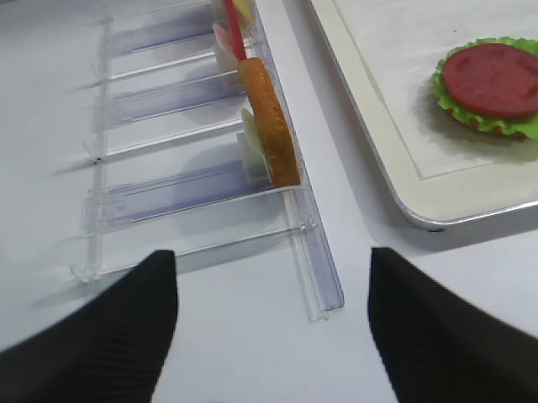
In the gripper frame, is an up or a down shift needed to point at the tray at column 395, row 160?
down
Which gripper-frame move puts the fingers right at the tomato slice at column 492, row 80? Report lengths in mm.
177 mm right / 25 mm up / 231 mm forward
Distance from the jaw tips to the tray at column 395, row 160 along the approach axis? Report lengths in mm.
about 213 mm
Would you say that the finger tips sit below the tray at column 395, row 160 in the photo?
yes
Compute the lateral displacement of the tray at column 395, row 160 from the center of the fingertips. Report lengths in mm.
102 mm right
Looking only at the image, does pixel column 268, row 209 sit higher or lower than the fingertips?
higher
